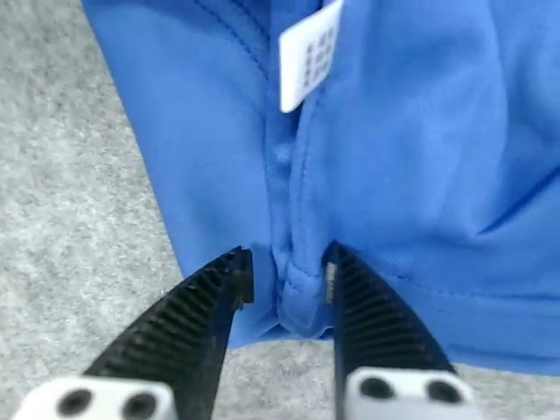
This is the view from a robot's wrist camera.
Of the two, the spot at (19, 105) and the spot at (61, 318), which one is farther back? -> That would be the spot at (61, 318).
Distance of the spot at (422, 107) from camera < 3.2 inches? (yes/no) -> no
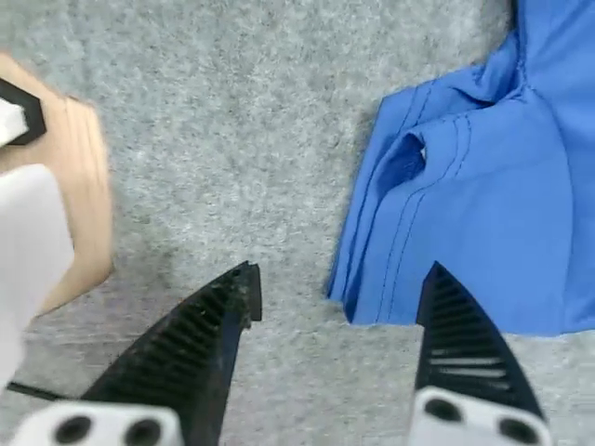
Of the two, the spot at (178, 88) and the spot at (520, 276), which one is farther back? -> That would be the spot at (520, 276).
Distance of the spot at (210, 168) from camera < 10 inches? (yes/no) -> yes
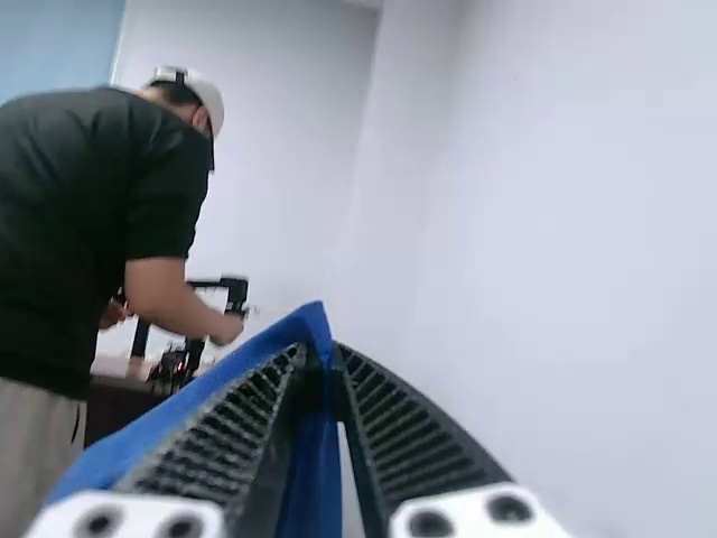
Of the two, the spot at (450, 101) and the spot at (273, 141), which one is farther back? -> That would be the spot at (273, 141).
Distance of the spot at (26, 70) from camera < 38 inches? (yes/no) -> no
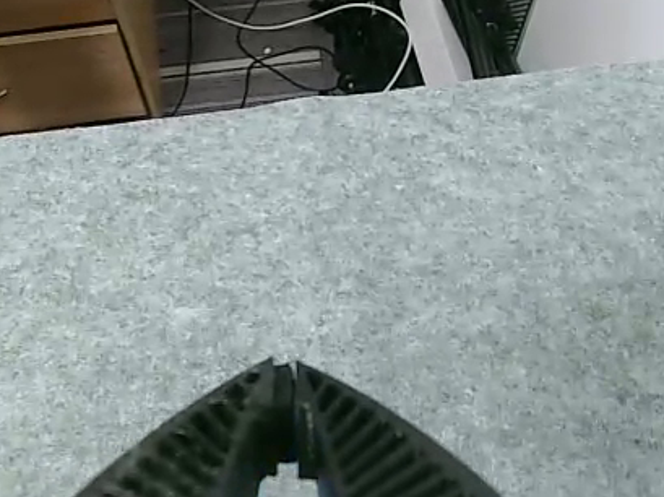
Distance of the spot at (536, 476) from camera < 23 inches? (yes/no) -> yes
